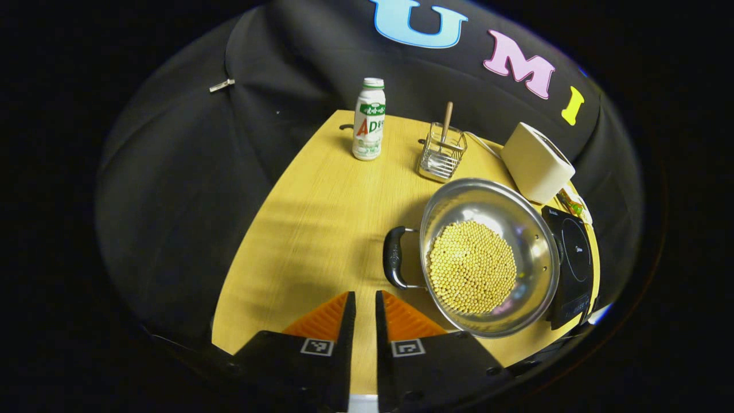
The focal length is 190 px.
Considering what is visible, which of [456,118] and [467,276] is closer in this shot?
[467,276]

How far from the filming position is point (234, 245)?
587 mm

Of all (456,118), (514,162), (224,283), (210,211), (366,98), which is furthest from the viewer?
(456,118)

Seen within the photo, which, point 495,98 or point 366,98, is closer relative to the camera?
point 366,98

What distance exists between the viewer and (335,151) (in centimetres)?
39.9

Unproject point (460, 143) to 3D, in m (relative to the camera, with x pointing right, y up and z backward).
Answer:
(0.209, 0.170, -0.349)

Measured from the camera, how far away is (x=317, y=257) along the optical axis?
0.803 ft

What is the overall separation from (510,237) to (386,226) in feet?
0.811

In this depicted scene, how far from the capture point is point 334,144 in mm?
418

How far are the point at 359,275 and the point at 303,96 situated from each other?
66.2 centimetres

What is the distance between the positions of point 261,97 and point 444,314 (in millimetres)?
803

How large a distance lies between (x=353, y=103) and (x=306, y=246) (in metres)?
0.567

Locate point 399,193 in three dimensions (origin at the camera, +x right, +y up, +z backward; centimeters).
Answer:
(5.9, 3.7, -33.6)

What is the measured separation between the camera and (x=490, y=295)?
0.210 metres

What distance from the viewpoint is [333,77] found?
1.483ft

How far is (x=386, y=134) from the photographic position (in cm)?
46.9

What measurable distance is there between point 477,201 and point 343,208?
239mm

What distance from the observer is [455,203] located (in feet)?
0.932

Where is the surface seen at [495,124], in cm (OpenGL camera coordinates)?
(53.7, 41.1, -54.7)

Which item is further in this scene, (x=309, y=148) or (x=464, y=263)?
(x=309, y=148)

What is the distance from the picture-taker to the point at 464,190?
0.899 feet

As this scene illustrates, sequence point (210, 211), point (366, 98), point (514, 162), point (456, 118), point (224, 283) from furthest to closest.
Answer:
point (456, 118)
point (210, 211)
point (514, 162)
point (366, 98)
point (224, 283)

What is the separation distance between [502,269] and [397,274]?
0.216 m
